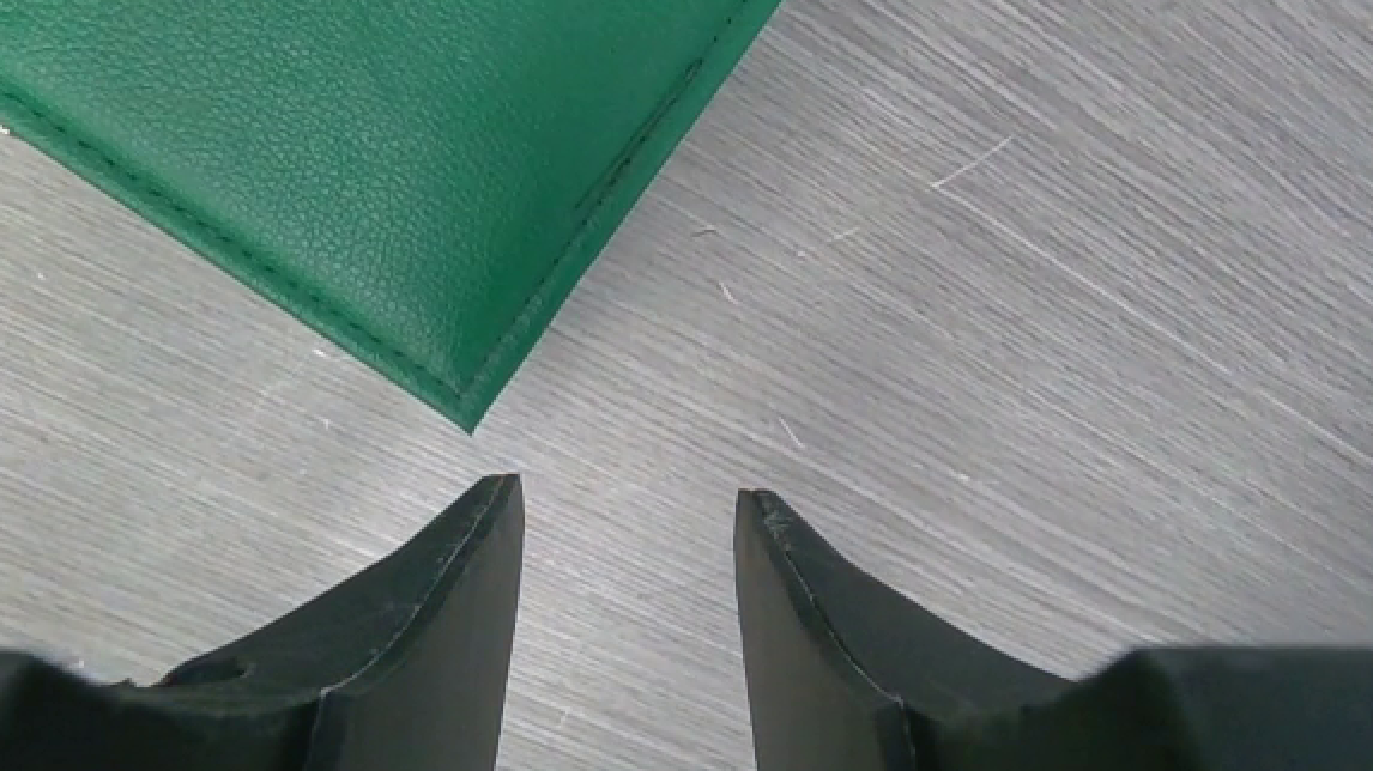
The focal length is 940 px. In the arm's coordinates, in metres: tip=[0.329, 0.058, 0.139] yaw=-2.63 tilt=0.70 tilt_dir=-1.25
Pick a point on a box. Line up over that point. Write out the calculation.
Box: pixel (281, 41)
Spot straight below the gripper: (564, 379)
Gap right in the picture ≈ -0.054 m
Gap up in the picture ≈ 0.075 m
Picture right, in the arm's axes = (cos(yaw), sin(yaw)) = (cos(-2.63), sin(-2.63)) = (-0.872, -0.490)
Picture up, in the arm's axes = (-sin(yaw), cos(yaw)) = (0.490, -0.872)
Move = gap right · picture right + gap up · picture up = -0.054 · (-0.872, -0.490) + 0.075 · (0.490, -0.872) = (0.084, -0.039) m
Goal = tip + move = (0.329, 0.058) + (0.084, -0.039) = (0.413, 0.019) m
Length of the move = √(0.084² + (-0.039)²) = 0.093 m
Lined up to begin with (within 0.02 m)? 0.093 ≥ 0.02, so no
